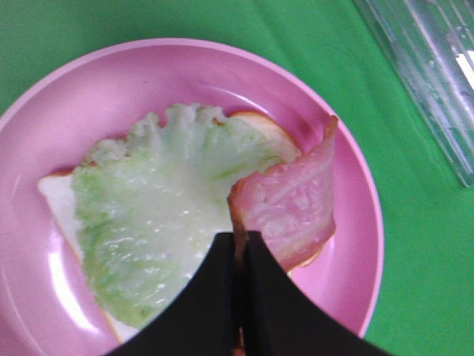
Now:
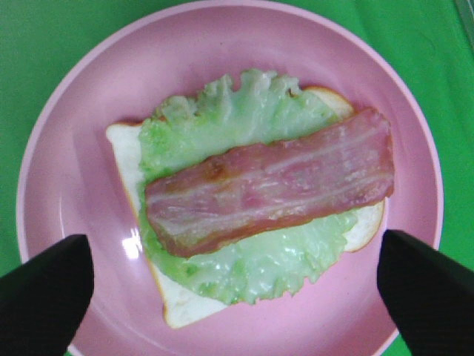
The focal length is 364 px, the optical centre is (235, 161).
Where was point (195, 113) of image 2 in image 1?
[125, 154]
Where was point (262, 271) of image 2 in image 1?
hidden
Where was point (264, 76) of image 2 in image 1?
[188, 108]
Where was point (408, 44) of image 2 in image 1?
[325, 60]
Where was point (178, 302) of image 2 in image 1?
hidden
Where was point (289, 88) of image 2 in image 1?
[214, 117]
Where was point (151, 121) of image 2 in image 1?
[82, 168]
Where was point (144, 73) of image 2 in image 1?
[71, 121]
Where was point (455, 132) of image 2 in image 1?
[383, 133]
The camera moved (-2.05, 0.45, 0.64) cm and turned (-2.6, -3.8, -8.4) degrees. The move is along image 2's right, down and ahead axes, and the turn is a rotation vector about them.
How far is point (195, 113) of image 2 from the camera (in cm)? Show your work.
In image 1: (125, 154)
Lens distortion: small
Without the rotation = (125, 154) rotated by (2.6, 3.8, 8.4) degrees = (154, 124)
Disparity in x = 154 - 195 = -41 px
Pixels from centre = 154 - 235 = -81 px
Depth = (focal length × move right - pixels from centre × move ahead) / disparity = (364 × (-2.05) - (-81) × 0.64) / (-41) = (-746.2 - (-51.84)) / (-41) = -694.36 / (-41) = 16.9 cm
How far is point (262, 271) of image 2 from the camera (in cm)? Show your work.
In image 1: hidden, so can't triangulate
Estimated depth ≈ 18.4 cm
